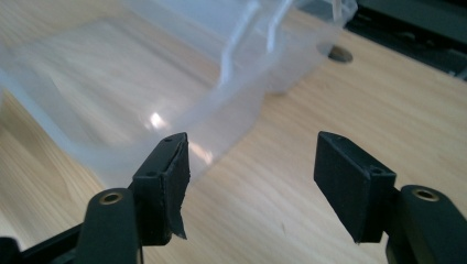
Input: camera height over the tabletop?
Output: 209 millimeters
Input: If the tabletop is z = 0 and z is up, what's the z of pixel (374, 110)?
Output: 0 millimeters
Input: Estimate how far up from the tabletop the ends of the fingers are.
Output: 117 millimeters
